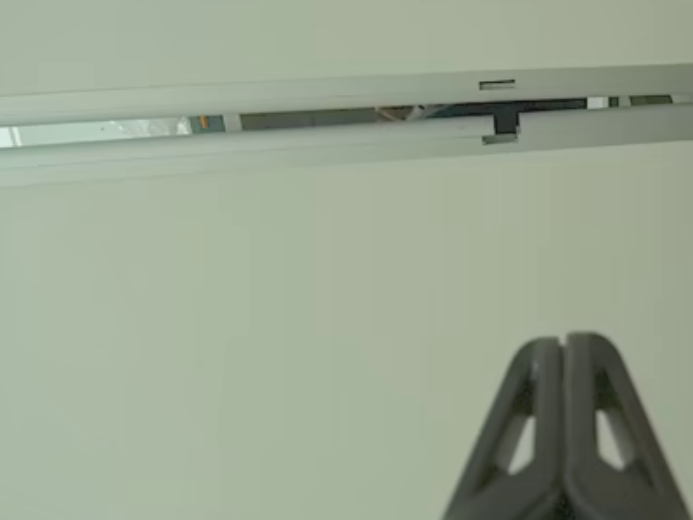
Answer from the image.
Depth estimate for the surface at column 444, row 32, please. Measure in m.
approx. 0.802 m

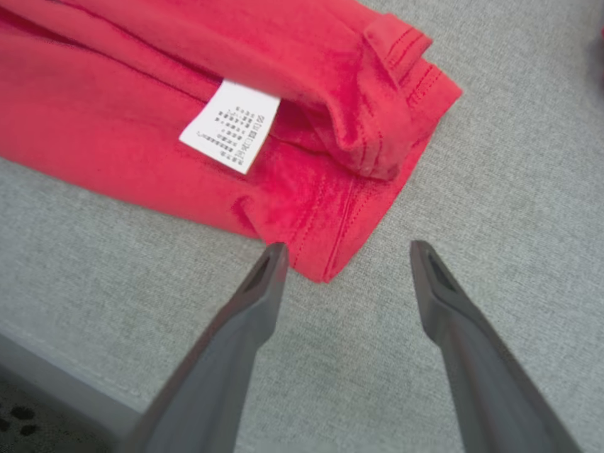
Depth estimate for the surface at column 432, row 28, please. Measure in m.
approx. 0.148 m

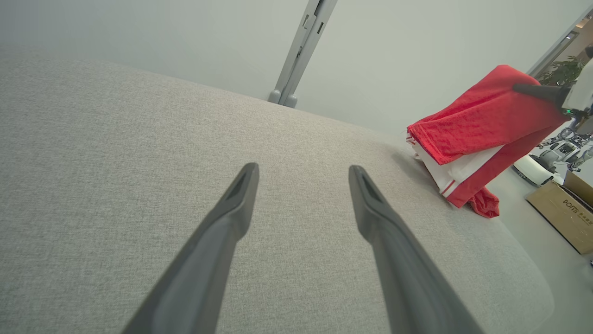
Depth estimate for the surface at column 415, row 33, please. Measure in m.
approx. 0.782 m

